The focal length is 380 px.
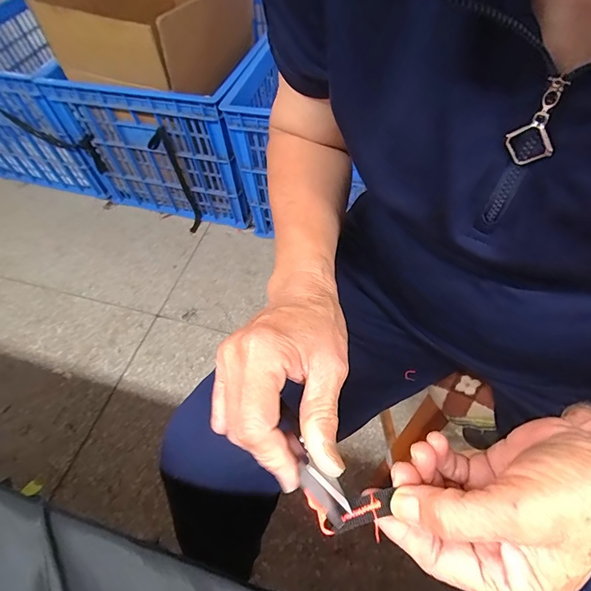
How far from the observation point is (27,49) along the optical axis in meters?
1.574

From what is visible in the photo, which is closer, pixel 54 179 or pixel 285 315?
pixel 285 315

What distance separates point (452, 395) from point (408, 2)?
37.2 centimetres

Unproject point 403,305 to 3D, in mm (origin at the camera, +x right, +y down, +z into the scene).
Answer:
(102, 9, 357)

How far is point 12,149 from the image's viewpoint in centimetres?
149.6

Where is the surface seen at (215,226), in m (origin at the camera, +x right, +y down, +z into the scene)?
(-0.296, -0.253, 1.384)

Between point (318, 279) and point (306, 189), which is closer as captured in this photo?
point (318, 279)

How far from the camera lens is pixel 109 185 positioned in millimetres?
1431

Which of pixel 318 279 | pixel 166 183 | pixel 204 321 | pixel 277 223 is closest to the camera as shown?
pixel 318 279

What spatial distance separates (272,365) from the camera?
0.199 meters

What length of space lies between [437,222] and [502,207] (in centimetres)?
3.7

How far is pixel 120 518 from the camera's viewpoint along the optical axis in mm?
888

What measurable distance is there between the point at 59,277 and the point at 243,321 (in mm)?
666

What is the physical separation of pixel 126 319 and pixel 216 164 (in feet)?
1.847

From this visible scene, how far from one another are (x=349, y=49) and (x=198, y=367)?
984 millimetres

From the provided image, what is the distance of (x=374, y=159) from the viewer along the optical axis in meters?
0.244

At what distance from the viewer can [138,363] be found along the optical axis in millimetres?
1101

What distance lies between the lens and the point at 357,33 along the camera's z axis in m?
0.209

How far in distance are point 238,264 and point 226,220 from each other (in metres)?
0.202

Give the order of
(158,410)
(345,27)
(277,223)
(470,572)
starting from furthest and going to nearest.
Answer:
(158,410)
(277,223)
(345,27)
(470,572)

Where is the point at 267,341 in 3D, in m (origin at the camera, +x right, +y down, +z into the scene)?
(-0.015, 0.025, 0.203)

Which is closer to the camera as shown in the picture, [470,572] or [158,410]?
[470,572]

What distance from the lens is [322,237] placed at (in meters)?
0.291
